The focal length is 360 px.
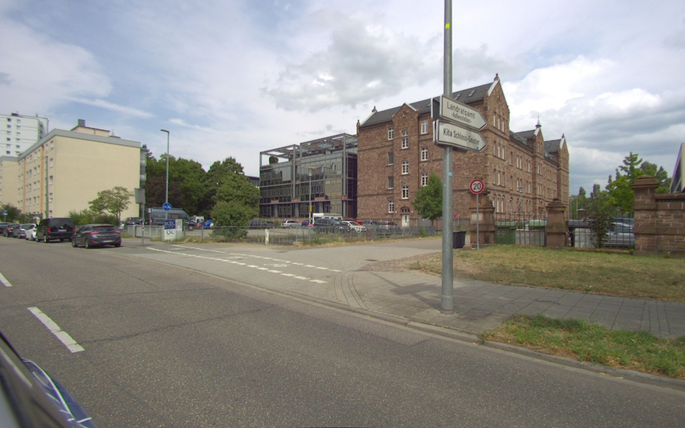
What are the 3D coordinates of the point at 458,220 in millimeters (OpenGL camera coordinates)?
(15386, -947, -45074)

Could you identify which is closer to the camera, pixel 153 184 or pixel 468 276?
pixel 468 276

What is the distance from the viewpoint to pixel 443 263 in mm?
12092

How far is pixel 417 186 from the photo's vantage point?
53.7 meters

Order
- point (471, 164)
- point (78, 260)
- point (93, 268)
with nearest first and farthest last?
point (93, 268)
point (78, 260)
point (471, 164)

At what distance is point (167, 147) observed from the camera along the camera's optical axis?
2726 centimetres

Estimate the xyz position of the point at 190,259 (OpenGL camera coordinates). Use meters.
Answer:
(-5.83, -1.81, -14.13)

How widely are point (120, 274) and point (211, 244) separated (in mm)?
13546

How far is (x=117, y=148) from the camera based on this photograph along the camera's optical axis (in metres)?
63.1

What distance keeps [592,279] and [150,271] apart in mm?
11552

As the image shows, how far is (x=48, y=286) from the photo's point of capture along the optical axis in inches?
310

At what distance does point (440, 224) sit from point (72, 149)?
59629 millimetres

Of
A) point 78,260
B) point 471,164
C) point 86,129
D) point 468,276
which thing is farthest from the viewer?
point 86,129

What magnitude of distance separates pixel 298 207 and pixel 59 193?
3971cm

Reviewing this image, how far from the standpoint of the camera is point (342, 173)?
64.9 metres

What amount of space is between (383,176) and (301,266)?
4788 centimetres

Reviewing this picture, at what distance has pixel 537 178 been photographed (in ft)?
216

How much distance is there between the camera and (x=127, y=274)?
9970 millimetres

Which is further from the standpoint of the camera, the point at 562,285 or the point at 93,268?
the point at 93,268

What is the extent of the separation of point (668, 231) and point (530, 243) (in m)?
4.69

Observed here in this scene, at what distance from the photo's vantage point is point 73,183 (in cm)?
5816

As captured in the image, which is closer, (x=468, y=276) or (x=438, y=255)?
(x=468, y=276)

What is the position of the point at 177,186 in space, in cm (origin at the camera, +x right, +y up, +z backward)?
(-3095, 490, -6900)
